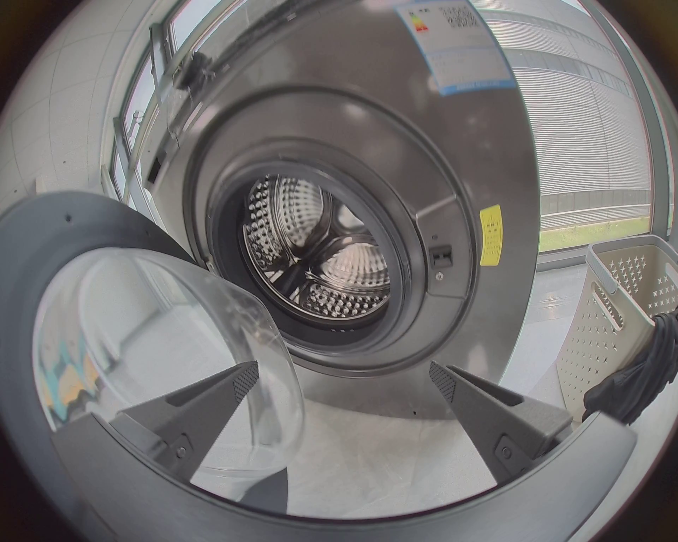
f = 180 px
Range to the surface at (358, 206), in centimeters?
Close to 16.5 cm.

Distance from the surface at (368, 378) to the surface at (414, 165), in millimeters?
Approximately 339 mm.

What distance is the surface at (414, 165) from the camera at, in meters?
0.128 m.

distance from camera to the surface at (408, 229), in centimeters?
The surface at (408, 229) sits about 16.1 cm away.

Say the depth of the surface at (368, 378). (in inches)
I'd say 12.2 in.

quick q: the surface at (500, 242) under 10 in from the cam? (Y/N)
Y.

